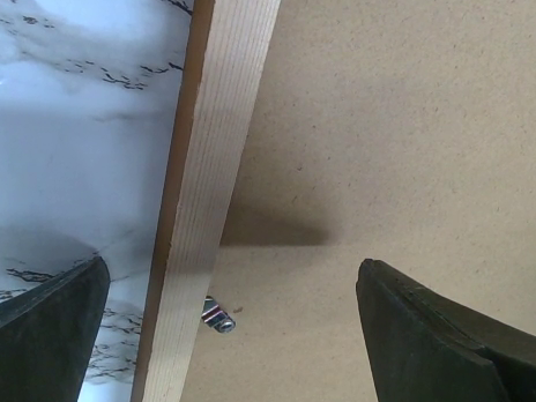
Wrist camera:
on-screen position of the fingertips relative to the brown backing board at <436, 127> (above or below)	below
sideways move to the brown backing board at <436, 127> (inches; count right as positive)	3
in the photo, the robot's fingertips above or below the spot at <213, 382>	above
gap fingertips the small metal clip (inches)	1
